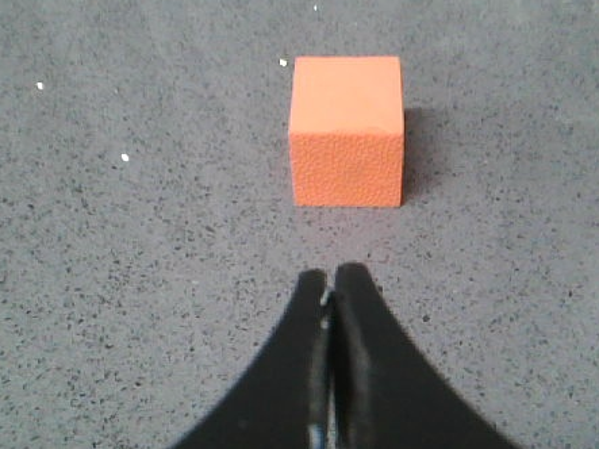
How far from the camera would you say the orange cube is? Use centimeters. Tell me briefly.
34.5cm or so.

Give an estimate of the overall length of the orange cube. Use centimeters. Tell me briefly.
Approximately 8.3cm.

How wide is the orange cube, for grasping purposes? Use centimeters. Answer in a sentence.
It's about 5.7cm across.

